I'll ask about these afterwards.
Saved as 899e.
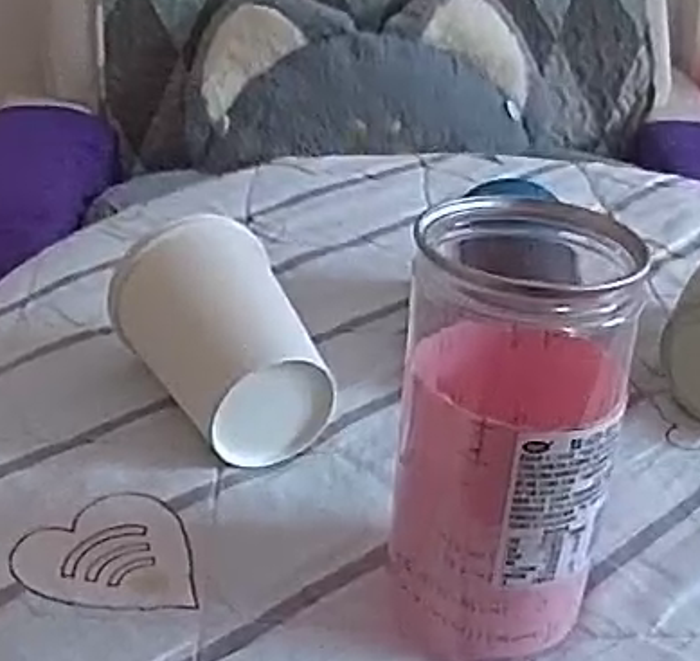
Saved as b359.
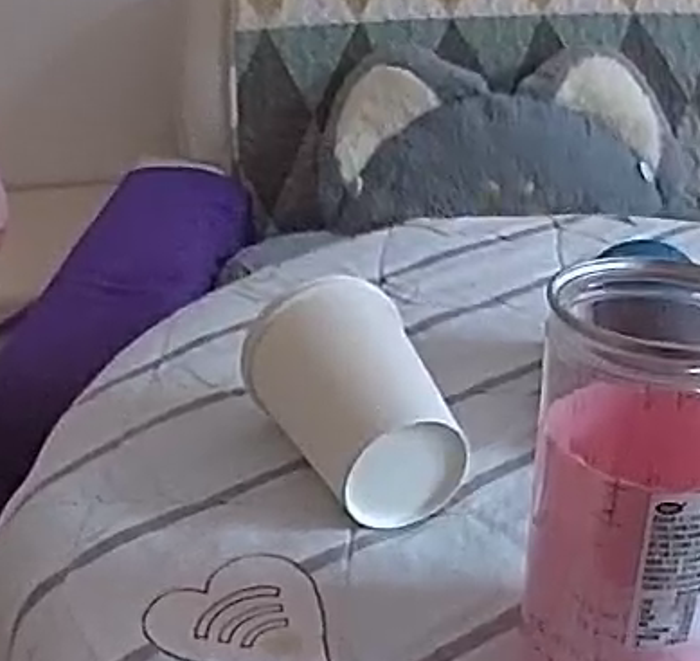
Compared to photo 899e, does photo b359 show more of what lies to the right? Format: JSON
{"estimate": "no"}
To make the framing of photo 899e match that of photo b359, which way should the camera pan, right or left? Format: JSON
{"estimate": "left"}
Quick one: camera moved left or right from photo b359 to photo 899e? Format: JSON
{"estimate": "right"}
